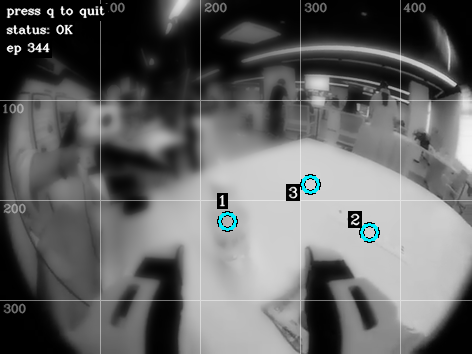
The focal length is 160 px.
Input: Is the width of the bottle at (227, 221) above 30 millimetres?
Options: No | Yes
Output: Yes
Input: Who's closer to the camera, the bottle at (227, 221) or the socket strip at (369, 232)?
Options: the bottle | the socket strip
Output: the bottle
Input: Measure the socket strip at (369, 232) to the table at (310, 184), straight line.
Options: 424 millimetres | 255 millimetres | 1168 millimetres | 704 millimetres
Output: 255 millimetres
